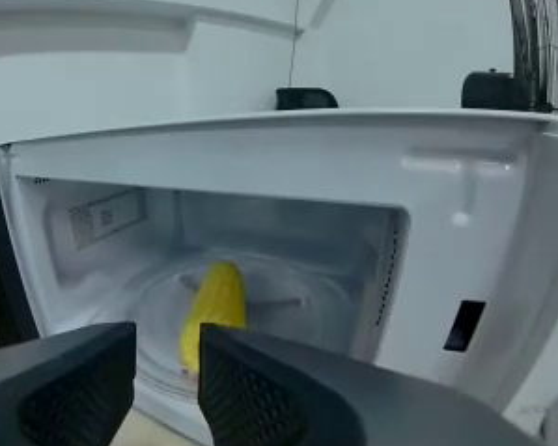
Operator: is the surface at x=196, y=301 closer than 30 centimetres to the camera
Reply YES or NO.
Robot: YES
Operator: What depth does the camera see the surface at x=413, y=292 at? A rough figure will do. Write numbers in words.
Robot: twelve centimetres
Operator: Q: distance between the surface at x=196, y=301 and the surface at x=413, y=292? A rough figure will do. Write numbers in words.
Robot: nineteen centimetres
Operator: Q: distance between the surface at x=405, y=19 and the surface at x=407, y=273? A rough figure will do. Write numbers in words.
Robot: one hundred forty-four centimetres
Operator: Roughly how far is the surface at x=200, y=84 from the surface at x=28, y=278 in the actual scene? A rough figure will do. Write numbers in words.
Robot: one hundred nine centimetres
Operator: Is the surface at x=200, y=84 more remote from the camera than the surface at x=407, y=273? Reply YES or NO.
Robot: YES
